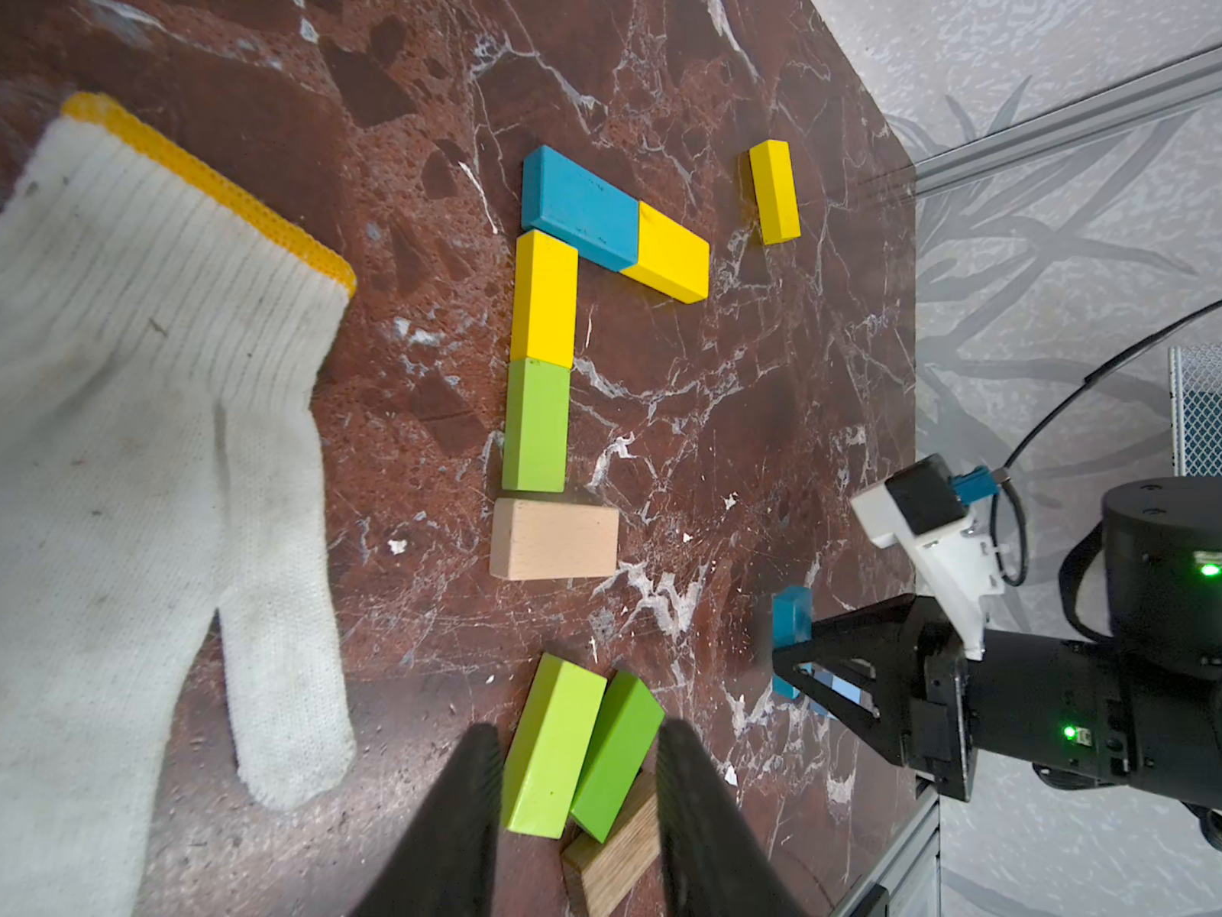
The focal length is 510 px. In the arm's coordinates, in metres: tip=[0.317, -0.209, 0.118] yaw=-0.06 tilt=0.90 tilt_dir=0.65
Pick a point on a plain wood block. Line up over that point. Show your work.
Plain wood block: pixel (549, 539)
Going straight down, the gripper lands at: (360, 636)
Error right in the picture ≈ 0.069 m
Error up in the picture ≈ 0.026 m
Picture right, in the arm's axes = (cos(yaw), sin(yaw)) = (cos(-0.06), sin(-0.06)) = (0.998, -0.060)
Picture up, in the arm's axes = (-sin(yaw), cos(yaw)) = (0.060, 0.998)
Move = error right × picture right + error up × picture up = 0.069 × (0.998, -0.060) + 0.026 × (0.060, 0.998) = (0.070, 0.022) m
Target = tip + move = (0.317, -0.209) + (0.070, 0.022) = (0.387, -0.187) m
Length of the move = √(0.070² + 0.022²) = 0.073 m
Lined up before moving (within 0.02 m)? 0.073 ≥ 0.02, so no
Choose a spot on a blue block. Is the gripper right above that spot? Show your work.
Blue block: pixel (575, 205)
Going straight down, the gripper lands at: (360, 636)
Error right in the picture ≈ 0.080 m
Error up in the picture ≈ 0.160 m
Picture right, in the arm's axes = (cos(yaw), sin(yaw)) = (cos(-0.06), sin(-0.06)) = (0.998, -0.060)
Picture up, in the arm's axes = (-sin(yaw), cos(yaw)) = (0.060, 0.998)
Move = error right × picture right + error up × picture up = 0.080 × (0.998, -0.060) + 0.160 × (0.060, 0.998) = (0.089, 0.155) m
Target = tip + move = (0.317, -0.209) + (0.089, 0.155) = (0.406, -0.054) m
Length of the move = √(0.089² + 0.155²) = 0.179 m
Lined up (within 0.02 m)? 0.179 ≥ 0.02, so no
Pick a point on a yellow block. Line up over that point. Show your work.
Yellow block: pixel (544, 307)
Going straight down, the gripper lands at: (360, 636)
Error right in the picture ≈ 0.066 m
Error up in the picture ≈ 0.115 m
Picture right, in the arm's axes = (cos(yaw), sin(yaw)) = (cos(-0.06), sin(-0.06)) = (0.998, -0.060)
Picture up, in the arm's axes = (-sin(yaw), cos(yaw)) = (0.060, 0.998)
Move = error right × picture right + error up × picture up = 0.066 × (0.998, -0.060) + 0.115 × (0.060, 0.998) = (0.073, 0.111) m
Target = tip + move = (0.317, -0.209) + (0.073, 0.111) = (0.390, -0.098) m
Length of the move = √(0.073² + 0.111²) = 0.133 m
Lined up before moving (within 0.02 m)? 0.133 ≥ 0.02, so no
